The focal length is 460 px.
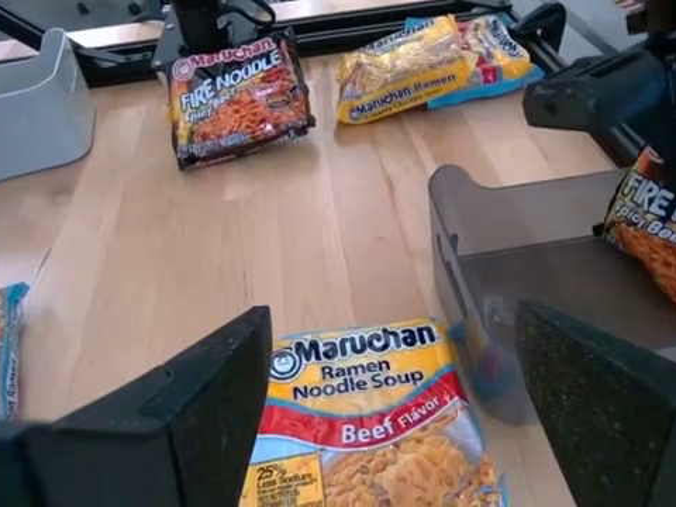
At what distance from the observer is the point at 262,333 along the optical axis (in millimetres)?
95

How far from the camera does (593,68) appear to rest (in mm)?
195

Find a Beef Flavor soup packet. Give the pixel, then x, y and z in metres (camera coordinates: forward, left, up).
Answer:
[366, 402], at (0.233, -0.015, -0.075)

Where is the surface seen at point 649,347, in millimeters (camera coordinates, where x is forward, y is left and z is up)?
(262, -181, -54)

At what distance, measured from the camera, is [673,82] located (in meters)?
0.20

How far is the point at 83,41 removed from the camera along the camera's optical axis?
24.84 inches

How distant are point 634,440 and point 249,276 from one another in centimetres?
29.2

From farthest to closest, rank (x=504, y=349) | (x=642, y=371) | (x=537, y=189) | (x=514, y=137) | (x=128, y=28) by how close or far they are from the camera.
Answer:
(x=128, y=28), (x=514, y=137), (x=537, y=189), (x=504, y=349), (x=642, y=371)

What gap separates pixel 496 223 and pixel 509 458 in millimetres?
148

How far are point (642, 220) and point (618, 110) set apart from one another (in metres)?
0.12

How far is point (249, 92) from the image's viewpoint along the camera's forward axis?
16.22 inches

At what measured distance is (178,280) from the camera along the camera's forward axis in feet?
1.12

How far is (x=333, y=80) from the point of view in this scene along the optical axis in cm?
51.4

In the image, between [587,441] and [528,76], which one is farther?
[528,76]

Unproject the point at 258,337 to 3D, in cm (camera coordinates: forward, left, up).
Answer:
(9.3, 1.6, -1.7)

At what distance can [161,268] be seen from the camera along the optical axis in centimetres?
35.2

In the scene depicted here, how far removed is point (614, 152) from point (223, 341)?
0.40 metres

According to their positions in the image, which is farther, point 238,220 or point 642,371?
point 238,220
